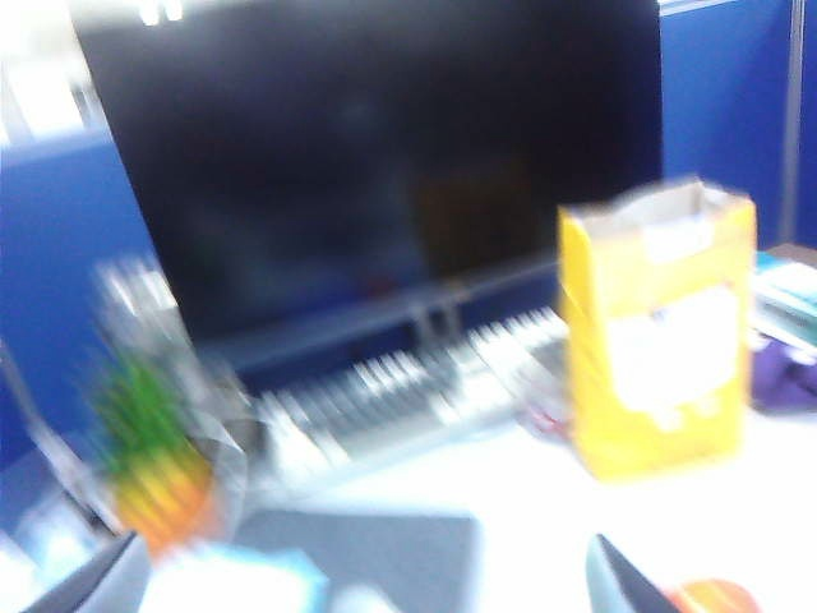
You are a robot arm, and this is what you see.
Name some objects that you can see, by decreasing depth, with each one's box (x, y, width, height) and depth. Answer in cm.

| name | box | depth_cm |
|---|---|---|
| white keyboard | [259, 309, 308, 183] | 73.1 |
| teal book | [753, 253, 64, 97] | 69.3 |
| purple object | [752, 337, 65, 73] | 64.8 |
| black computer monitor | [79, 0, 582, 347] | 59.4 |
| orange pineapple toy | [94, 354, 124, 202] | 56.6 |
| gray mouse pad | [235, 511, 242, 102] | 51.4 |
| teal book | [140, 543, 188, 70] | 49.1 |
| yellow box | [559, 181, 197, 298] | 48.6 |

